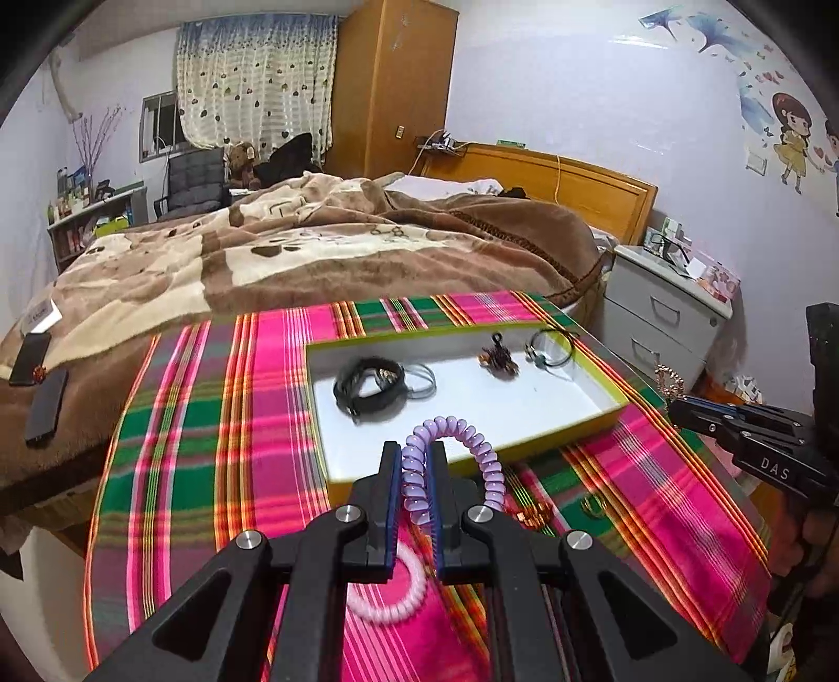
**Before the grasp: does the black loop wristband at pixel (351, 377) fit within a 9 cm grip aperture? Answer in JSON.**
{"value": true}

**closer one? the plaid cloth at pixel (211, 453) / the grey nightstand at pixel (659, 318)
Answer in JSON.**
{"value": "plaid cloth"}

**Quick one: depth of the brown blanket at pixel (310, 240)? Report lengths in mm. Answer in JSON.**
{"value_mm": 797}

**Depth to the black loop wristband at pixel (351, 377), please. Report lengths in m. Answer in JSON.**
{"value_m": 0.280}

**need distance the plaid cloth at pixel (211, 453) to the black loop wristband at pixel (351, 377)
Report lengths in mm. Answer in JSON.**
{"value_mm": 138}

